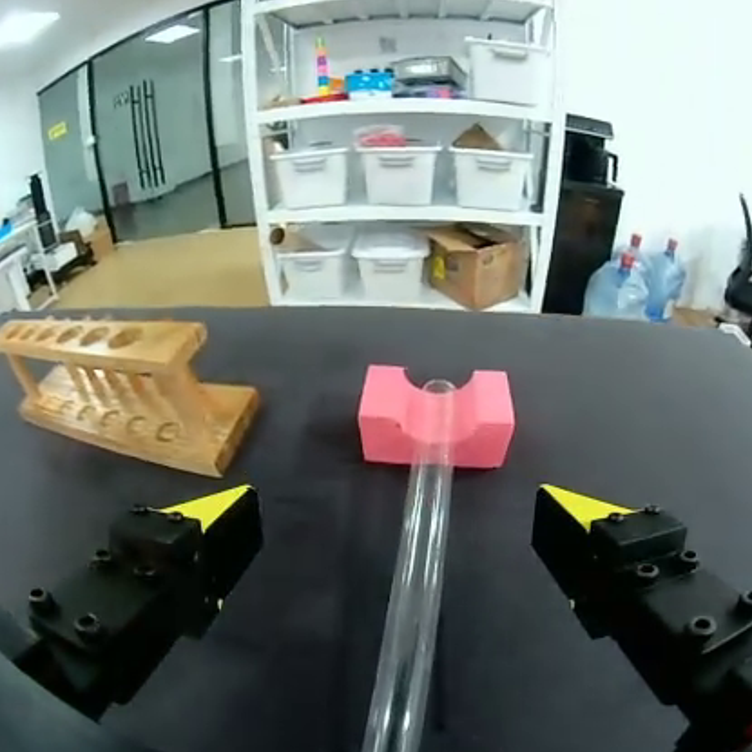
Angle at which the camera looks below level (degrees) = 40
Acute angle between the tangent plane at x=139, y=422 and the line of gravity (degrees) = 88
